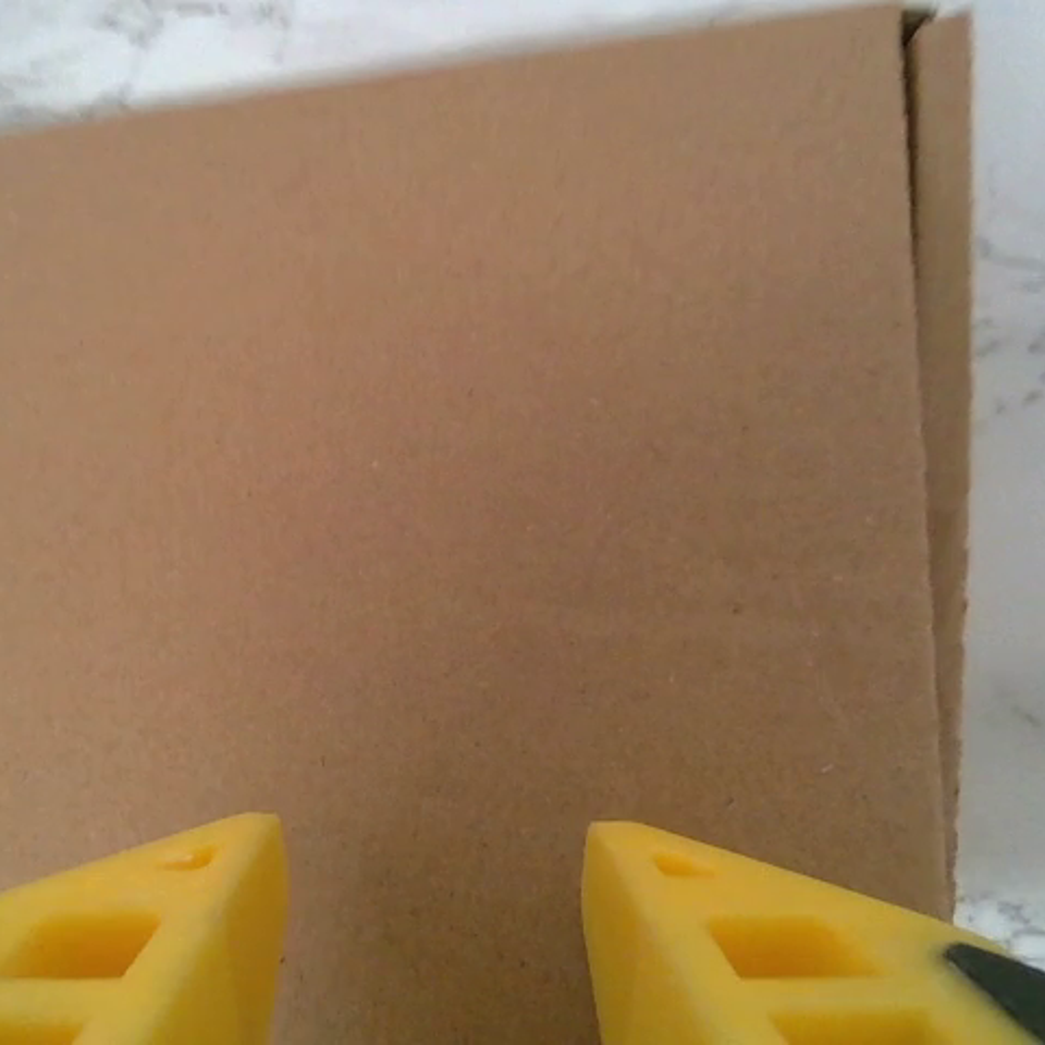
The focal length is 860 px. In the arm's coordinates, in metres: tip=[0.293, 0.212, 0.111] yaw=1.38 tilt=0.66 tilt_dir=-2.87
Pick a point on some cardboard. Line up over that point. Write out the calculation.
Cardboard: pixel (403, 462)
Spot straight below the gripper: (523, 804)
Offset right in the image ~ -0.021 m
Offset up in the image ~ 0.055 m
Image right, in the arm's axes = (cos(yaw), sin(yaw)) = (cos(1.38), sin(1.38)) = (0.190, 0.982)
Image up, in the arm's axes = (-sin(yaw), cos(yaw)) = (-0.982, 0.190)
Move = offset right * image right + offset up * image up = -0.021 * (0.190, 0.982) + 0.055 * (-0.982, 0.190) = (-0.058, -0.010) m
Goal = tip + move = (0.293, 0.212) + (-0.058, -0.010) = (0.235, 0.202) m
Length of the move = sqrt((-0.058)**2 + (-0.010)**2) = 0.059 m
Lined up before the move (within 0.02 m)? 0.059 >= 0.02, so no
